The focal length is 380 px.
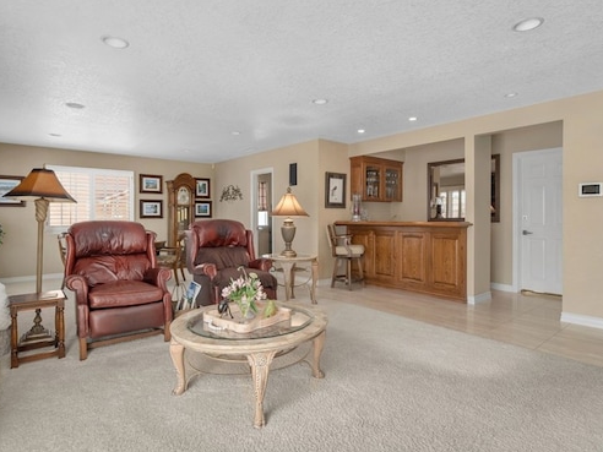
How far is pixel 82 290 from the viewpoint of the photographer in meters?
2.90

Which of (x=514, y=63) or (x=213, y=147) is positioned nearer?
(x=514, y=63)

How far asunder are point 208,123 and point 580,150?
14.2 ft

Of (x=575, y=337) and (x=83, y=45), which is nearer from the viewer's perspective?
(x=83, y=45)

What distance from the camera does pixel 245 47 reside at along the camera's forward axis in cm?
283

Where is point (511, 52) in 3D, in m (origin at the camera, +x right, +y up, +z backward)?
(1.62, 1.34, -2.92)

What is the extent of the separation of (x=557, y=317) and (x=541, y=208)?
1844 mm

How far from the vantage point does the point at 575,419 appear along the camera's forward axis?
2.03 m

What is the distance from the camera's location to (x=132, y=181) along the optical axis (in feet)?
25.2

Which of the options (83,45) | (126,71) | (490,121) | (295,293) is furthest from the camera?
(295,293)

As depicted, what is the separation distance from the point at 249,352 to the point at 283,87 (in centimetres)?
269

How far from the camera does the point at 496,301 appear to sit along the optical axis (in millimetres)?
4897

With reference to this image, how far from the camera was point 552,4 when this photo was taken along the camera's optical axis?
226cm

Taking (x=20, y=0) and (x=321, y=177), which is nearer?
(x=20, y=0)

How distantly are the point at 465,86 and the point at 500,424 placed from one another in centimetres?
300

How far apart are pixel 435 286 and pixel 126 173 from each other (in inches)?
244

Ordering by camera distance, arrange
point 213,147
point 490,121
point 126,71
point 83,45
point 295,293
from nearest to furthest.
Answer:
point 83,45 → point 126,71 → point 490,121 → point 295,293 → point 213,147

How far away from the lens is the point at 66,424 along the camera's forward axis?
1.94m

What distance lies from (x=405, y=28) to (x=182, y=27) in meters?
1.51

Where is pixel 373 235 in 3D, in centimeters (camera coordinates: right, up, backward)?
(114, -16, -601)

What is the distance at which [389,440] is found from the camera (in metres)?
1.82

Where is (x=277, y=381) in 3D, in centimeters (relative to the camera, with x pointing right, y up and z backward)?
(-16, -101, -244)

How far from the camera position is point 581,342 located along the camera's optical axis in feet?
10.9
